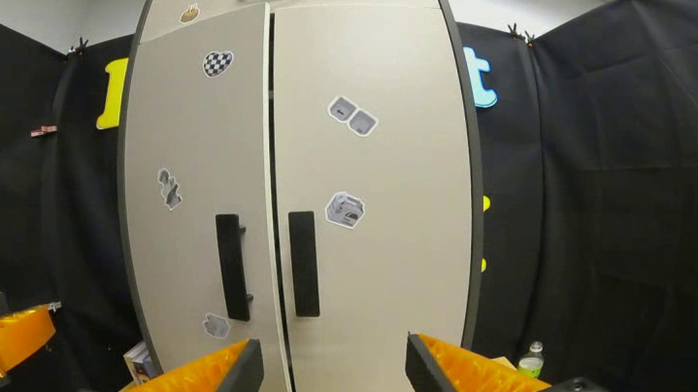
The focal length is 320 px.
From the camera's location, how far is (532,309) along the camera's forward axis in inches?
41.72

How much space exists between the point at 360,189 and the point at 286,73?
0.199 m

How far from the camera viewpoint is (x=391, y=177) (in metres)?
0.384

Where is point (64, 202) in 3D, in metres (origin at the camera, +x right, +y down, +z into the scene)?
(-1.014, 0.017, 0.766)

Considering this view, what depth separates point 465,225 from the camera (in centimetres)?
39.5

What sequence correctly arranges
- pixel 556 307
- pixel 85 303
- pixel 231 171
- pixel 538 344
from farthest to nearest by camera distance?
pixel 556 307 → pixel 85 303 → pixel 538 344 → pixel 231 171

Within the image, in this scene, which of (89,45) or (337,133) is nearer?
(337,133)

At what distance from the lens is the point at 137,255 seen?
37.0 centimetres

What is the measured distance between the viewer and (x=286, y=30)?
1.238 ft

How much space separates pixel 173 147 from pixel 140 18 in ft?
1.062

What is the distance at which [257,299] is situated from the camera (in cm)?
34.8

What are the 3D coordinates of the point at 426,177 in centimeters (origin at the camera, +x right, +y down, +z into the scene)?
(10.0, -2.8, 38.9)

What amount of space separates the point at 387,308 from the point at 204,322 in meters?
0.251

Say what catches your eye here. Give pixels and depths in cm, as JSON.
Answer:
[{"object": "green bottle", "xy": [529, 359], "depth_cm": 56.8}, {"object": "black vertical handle", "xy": [303, 264], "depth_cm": 36.5}, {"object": "tall beige shoe cabinet", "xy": [293, 196], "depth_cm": 37.3}]

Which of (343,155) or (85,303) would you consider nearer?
(343,155)

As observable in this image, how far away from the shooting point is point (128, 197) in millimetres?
372

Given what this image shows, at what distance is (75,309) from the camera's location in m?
0.740

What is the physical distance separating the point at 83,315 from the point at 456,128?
1.324 m
